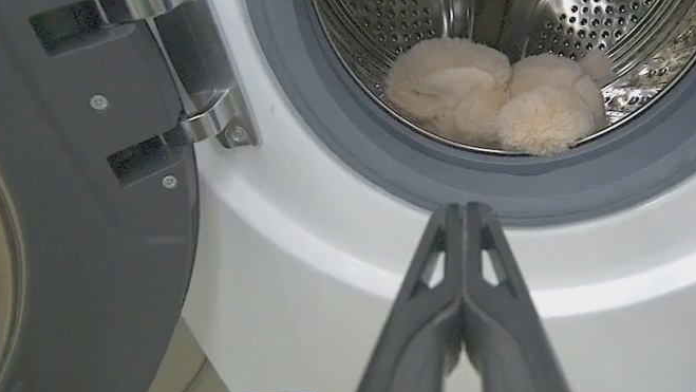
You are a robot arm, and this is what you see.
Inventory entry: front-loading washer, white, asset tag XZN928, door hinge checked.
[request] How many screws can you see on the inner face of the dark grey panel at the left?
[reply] There are two screws on it.
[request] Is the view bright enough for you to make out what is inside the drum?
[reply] Yes, it's well lit.
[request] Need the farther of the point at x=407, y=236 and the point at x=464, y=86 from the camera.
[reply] As for the point at x=407, y=236 and the point at x=464, y=86, the farther away is the point at x=464, y=86.
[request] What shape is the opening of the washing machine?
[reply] The opening is round.
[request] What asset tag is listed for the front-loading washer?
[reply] The asset tag listed is XZN928.
